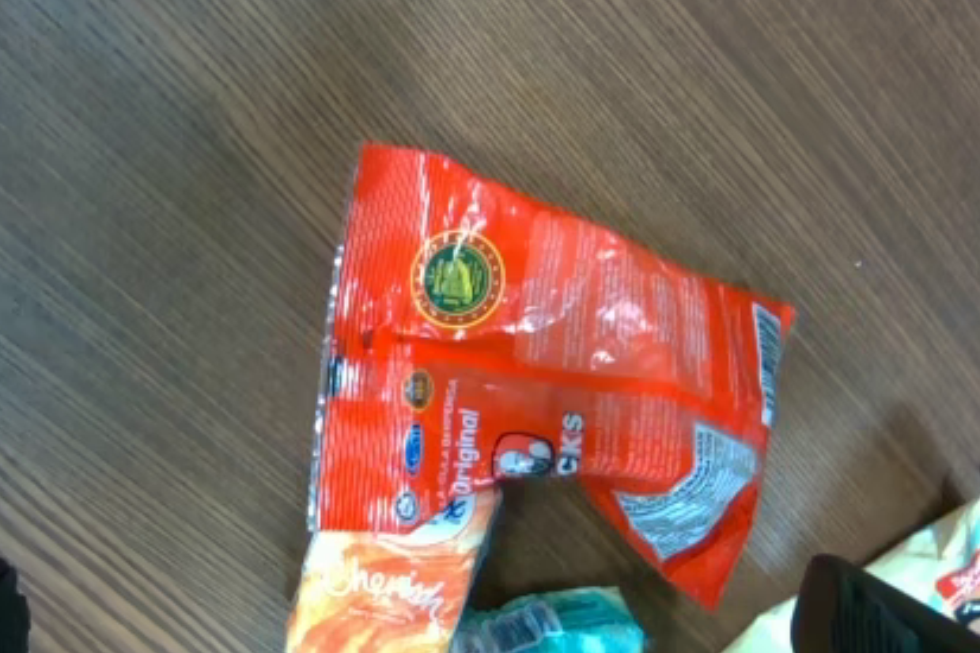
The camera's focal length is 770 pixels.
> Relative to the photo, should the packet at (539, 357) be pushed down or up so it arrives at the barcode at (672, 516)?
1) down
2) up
1
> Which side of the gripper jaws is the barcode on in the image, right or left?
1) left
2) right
2
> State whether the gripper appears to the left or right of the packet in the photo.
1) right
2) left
2
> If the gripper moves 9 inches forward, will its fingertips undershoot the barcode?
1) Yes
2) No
2
